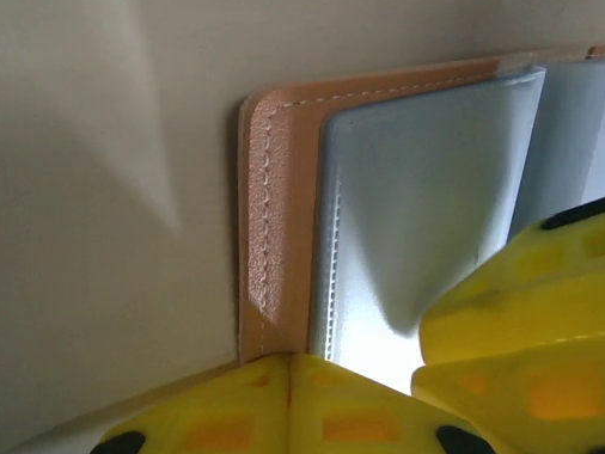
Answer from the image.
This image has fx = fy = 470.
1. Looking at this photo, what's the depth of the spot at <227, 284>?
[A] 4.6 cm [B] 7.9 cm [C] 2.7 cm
[B]
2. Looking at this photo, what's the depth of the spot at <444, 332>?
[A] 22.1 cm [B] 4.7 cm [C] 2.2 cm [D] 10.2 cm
[D]
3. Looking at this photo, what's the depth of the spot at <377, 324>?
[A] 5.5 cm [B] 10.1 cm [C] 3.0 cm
[B]
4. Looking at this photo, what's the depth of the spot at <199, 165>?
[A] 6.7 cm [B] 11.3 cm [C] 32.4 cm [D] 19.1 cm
[A]
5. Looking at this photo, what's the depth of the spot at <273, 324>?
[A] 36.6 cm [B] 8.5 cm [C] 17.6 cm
[B]
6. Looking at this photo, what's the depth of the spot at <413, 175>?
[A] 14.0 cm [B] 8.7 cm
[B]
